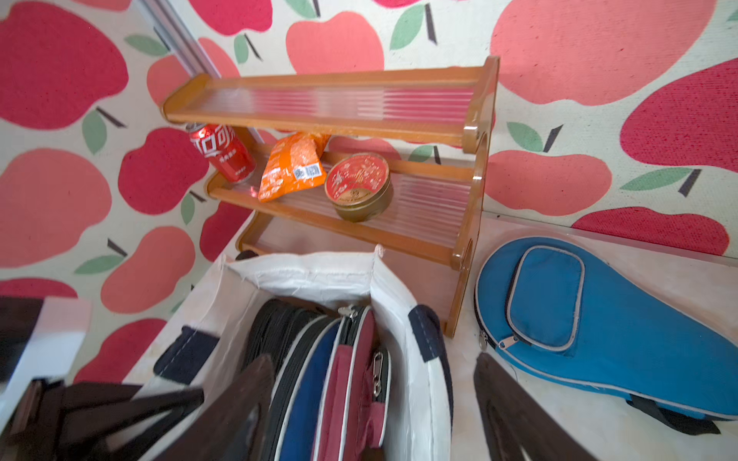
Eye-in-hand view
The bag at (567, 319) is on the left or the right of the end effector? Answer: right
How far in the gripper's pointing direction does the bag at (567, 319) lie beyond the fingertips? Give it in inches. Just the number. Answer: 7.6
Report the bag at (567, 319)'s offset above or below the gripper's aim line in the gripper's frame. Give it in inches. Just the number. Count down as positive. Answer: 6.8
